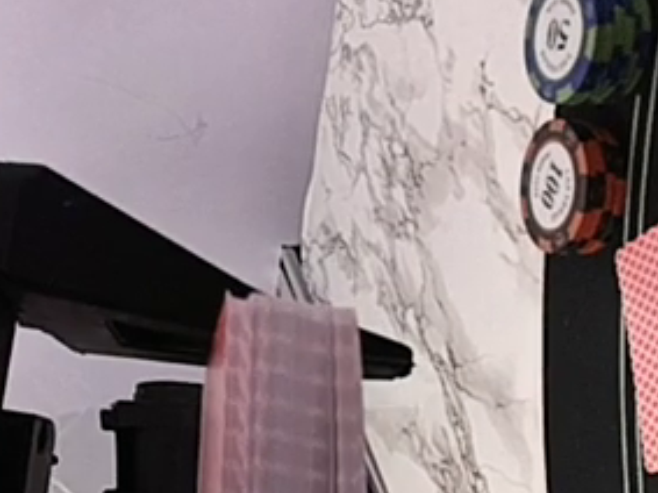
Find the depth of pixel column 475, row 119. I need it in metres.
0.322m
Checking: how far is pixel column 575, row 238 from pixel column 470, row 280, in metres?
0.105m
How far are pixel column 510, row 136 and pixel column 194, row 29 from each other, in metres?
0.359m
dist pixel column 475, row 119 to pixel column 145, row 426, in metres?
0.254m
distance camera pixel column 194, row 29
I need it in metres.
0.586m
